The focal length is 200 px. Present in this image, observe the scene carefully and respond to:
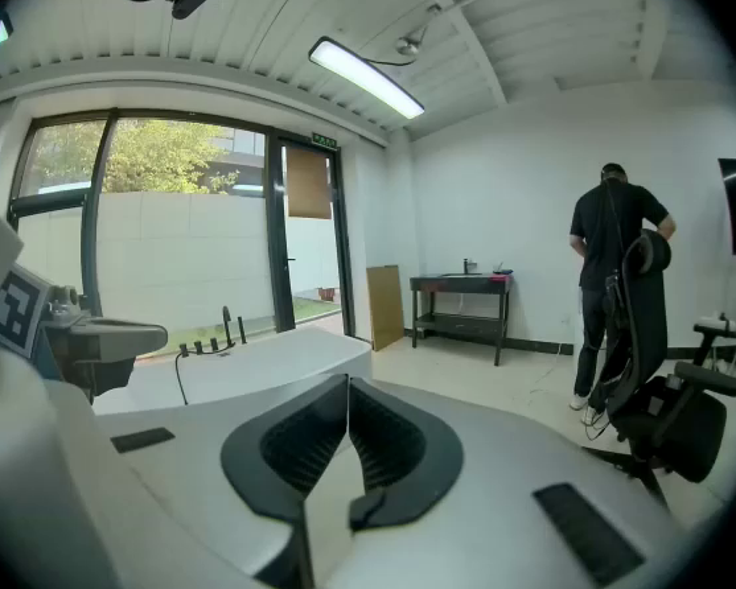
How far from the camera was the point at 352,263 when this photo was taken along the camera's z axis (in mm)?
2401

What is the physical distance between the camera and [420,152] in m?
2.22

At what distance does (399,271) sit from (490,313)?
122.8 cm

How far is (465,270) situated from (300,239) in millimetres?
1872

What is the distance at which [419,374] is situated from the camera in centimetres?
177.6

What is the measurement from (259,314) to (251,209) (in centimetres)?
103.8

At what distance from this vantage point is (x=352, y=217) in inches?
89.42

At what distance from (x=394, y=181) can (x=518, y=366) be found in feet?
8.37

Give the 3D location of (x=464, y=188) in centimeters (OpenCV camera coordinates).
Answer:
(112.2, -119.3, 198.5)

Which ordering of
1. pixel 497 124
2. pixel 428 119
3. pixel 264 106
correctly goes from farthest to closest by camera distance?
pixel 428 119
pixel 497 124
pixel 264 106

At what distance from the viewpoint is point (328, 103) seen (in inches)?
61.25

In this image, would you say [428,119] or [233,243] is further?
[428,119]

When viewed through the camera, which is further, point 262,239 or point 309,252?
point 309,252

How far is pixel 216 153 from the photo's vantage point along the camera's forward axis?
4.201 ft

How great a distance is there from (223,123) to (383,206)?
2045 millimetres

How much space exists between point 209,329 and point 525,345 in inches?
123.24

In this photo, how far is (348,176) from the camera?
2188 millimetres

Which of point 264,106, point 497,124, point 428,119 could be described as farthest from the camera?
point 428,119

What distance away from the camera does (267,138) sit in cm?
155.6

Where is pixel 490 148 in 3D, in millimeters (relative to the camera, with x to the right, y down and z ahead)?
(1368, -1545, 1659)

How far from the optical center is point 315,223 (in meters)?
2.11

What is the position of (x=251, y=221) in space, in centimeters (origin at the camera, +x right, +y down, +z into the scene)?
(-110.7, -69.1, 163.6)

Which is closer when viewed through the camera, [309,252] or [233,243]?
[233,243]
